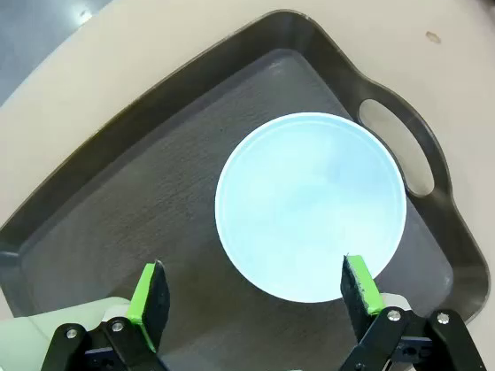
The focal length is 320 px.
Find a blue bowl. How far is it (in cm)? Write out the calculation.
Pixel: (292, 220)
Endpoints: (226, 253), (392, 158)
Apparent span = √((392 - 226)² + (253 - 158)²) = 191 px
Actual span ≈ 11.3 cm
Distance from the camera = focal length × actual span / apparent span = 320 × 11.3 / 191 = 18.9 cm
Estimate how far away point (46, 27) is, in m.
1.19
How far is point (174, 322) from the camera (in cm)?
23.3
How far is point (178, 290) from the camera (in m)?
0.23
